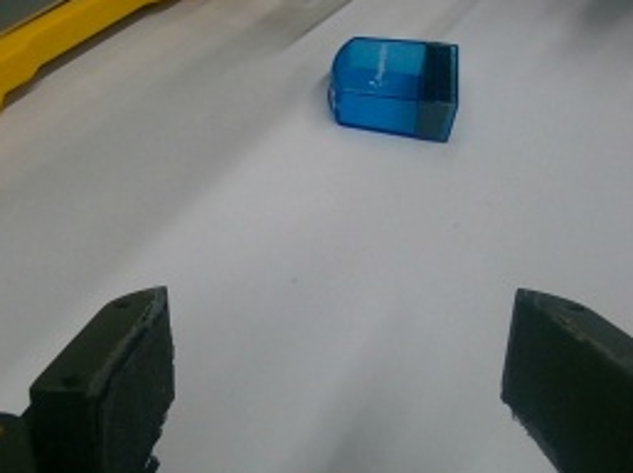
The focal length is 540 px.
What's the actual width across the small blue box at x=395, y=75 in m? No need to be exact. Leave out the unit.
0.06
